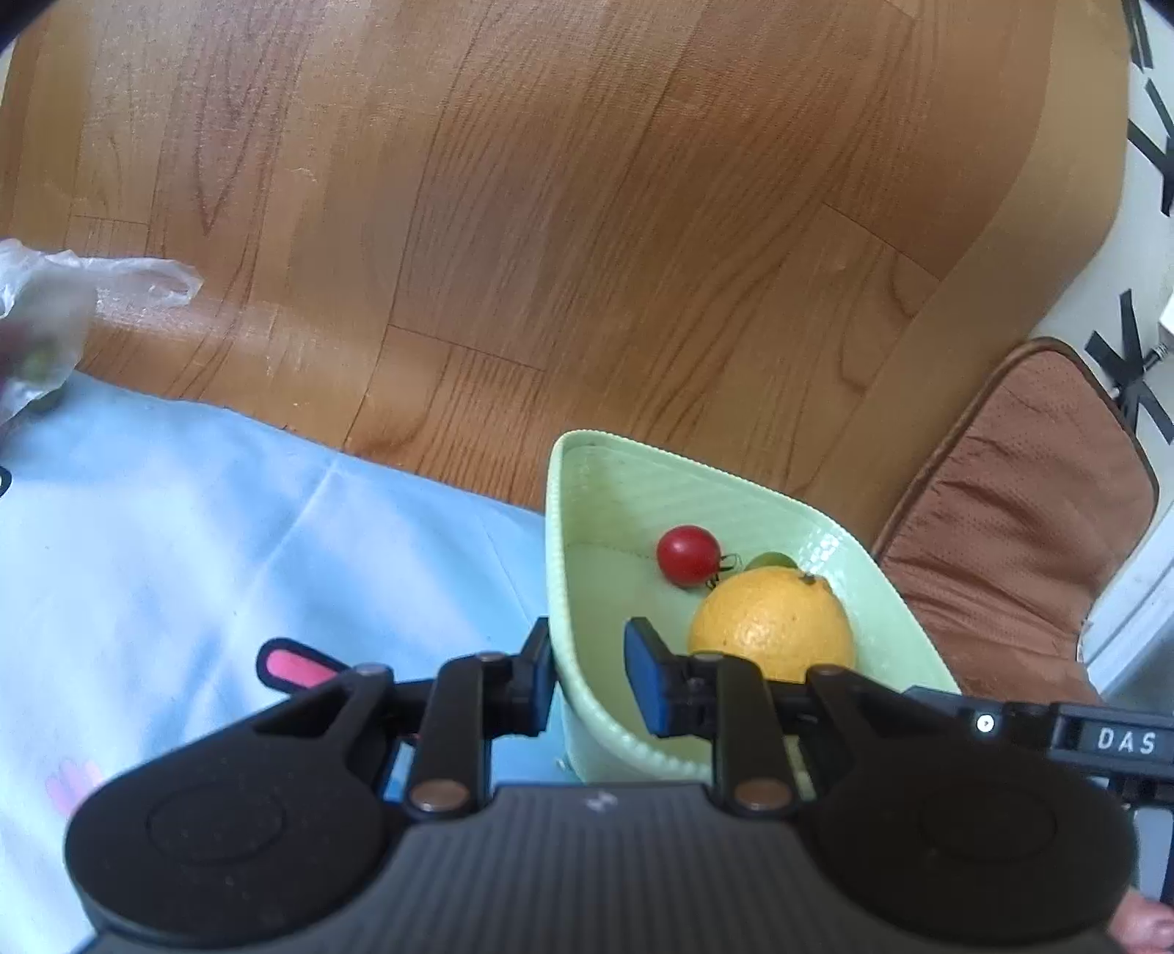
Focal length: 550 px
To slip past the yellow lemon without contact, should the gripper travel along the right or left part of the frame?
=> left
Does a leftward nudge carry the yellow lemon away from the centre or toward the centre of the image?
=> toward the centre
